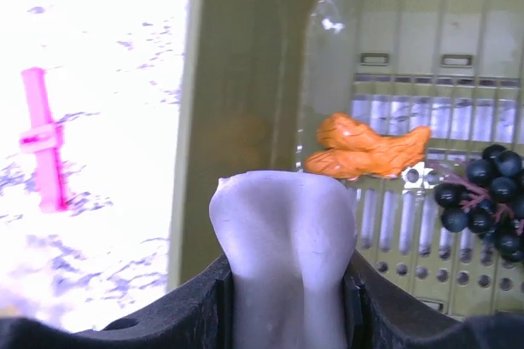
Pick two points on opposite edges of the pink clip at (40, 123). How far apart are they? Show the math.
Physical size ≈ 15.7 cm
Opposite edges: (37, 67), (45, 212)
Apparent size = √((45 - 37)² + (212 - 67)²) = 145 px
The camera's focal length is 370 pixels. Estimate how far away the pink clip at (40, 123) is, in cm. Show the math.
Depth = focal length × physical size / apparent size = 370 × 15.7 / 145 = 40.1 cm
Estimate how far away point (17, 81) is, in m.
0.405
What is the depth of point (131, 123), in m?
0.376
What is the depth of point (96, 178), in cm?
38.8
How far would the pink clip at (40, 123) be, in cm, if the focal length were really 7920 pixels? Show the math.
Depth = focal length × physical size / apparent size = 7920 × 15.7 / 145 = 857.5 cm
